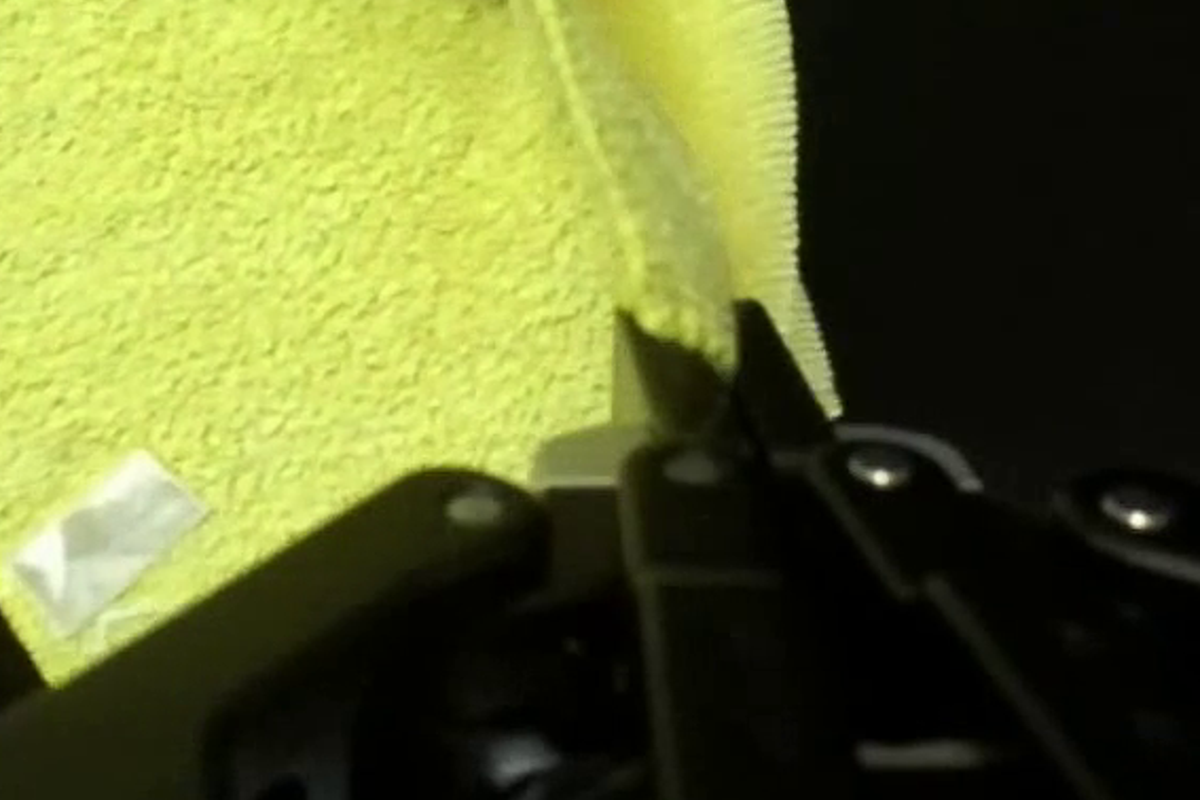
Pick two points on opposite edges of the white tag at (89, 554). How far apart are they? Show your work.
Physical span ≈ 3.5 cm
Edges: (37, 606), (172, 475)
Span in pixels = √((172 − 37)² + (606 − 475)²) = 188 px
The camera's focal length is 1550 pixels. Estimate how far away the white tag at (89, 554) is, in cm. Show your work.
Distance = focal length × physical span / span in pixels = 1550 × 3.5 / 188 = 28.9 cm
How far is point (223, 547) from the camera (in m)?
0.284
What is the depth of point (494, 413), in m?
0.276
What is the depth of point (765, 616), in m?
0.100
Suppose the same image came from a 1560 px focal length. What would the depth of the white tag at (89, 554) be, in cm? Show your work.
Distance = focal length × physical span / span in pixels = 1560 × 3.5 / 188 = 29.0 cm
